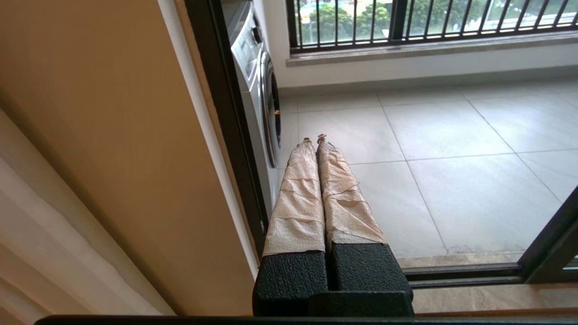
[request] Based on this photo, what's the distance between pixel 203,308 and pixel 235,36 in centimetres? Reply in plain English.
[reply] The direct distance between pixel 203,308 and pixel 235,36 works out to 61.1 centimetres.
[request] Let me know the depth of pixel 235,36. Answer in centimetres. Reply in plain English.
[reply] Pixel 235,36 sits 65.2 centimetres from the camera.
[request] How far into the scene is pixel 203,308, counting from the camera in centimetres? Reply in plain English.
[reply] Along the camera's viewing axis, pixel 203,308 is 65.0 centimetres out.
